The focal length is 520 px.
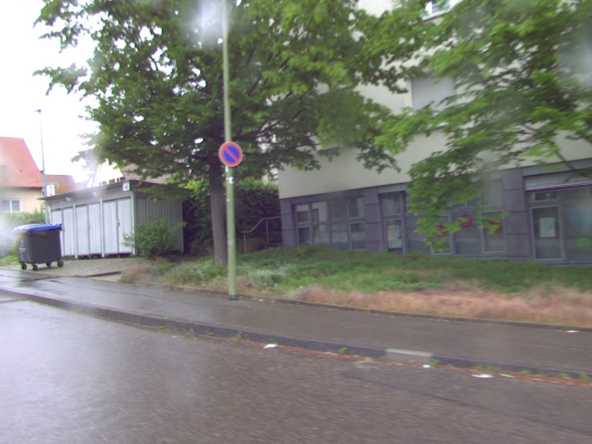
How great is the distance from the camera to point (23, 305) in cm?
1014

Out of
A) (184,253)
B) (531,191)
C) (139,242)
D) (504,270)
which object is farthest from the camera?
(184,253)

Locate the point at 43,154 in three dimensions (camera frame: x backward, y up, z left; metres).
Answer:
(-22.42, 2.84, 10.88)

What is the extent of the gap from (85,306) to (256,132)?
15.9 ft

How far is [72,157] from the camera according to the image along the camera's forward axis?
44.9ft

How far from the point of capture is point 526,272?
10.1 metres

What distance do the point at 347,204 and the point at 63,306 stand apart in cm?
816

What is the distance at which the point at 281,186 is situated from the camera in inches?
773

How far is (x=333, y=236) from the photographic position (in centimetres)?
1559

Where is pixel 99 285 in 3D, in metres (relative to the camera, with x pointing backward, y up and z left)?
(-11.85, -1.41, 4.48)

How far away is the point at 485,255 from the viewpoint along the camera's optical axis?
12.4 meters

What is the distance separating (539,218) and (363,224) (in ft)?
15.6

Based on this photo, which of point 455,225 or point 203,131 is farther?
point 203,131

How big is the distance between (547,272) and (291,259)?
615 centimetres

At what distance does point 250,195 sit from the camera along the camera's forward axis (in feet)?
57.2

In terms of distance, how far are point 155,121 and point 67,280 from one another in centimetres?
451

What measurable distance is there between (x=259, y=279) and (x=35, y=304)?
4.48 m

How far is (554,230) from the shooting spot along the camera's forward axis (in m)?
11.5

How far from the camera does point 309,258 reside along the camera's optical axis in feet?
43.7

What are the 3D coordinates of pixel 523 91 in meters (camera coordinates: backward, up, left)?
(-7.22, 1.78, -3.20)

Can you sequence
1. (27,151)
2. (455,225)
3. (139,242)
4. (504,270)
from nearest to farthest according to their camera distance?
(455,225) < (504,270) < (139,242) < (27,151)

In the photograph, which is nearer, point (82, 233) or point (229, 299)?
point (229, 299)

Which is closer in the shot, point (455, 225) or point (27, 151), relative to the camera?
point (455, 225)
